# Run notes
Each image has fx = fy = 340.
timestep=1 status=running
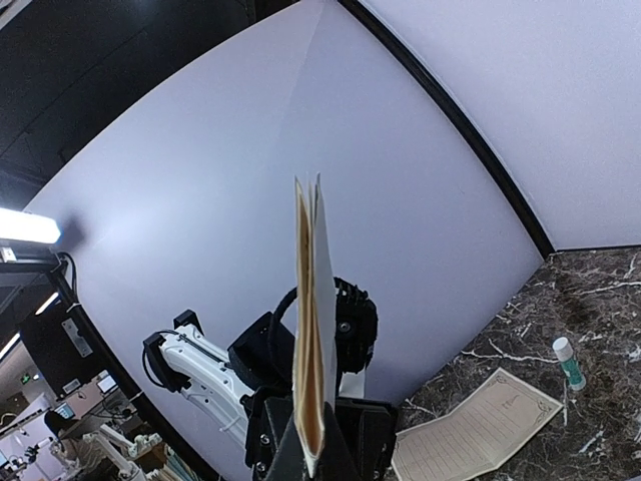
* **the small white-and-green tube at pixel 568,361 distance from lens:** 0.345 m.
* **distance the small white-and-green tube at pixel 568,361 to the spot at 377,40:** 0.827 m.
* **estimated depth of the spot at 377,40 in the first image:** 0.783 m.
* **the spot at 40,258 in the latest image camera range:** 0.582 m.
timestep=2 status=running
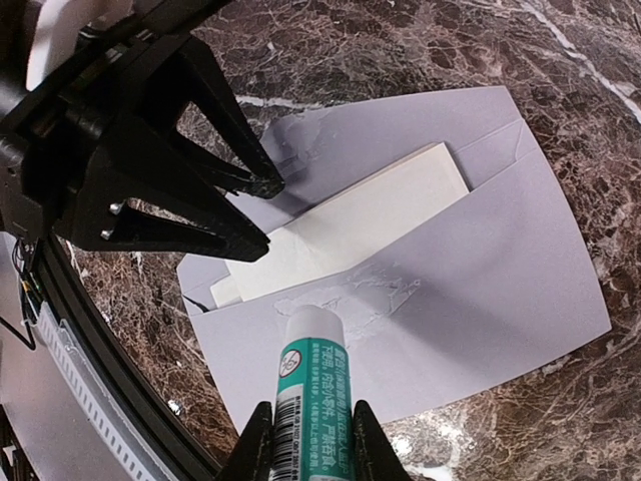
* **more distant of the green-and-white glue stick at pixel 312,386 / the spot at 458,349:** The spot at 458,349.
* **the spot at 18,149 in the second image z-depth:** 0.064 m.
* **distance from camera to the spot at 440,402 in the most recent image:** 0.150 m.
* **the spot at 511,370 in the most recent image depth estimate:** 0.137 m.
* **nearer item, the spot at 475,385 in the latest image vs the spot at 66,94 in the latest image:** The spot at 66,94 in the latest image.
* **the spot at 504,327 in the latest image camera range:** 0.140 m.
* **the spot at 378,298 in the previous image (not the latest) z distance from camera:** 0.729 m.
